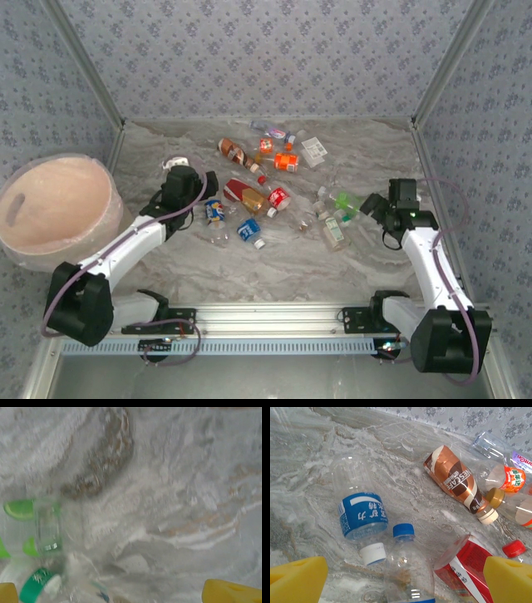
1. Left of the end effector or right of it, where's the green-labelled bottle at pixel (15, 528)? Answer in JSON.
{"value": "left"}
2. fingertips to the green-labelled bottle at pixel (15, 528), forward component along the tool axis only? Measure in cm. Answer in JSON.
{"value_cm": 7.9}
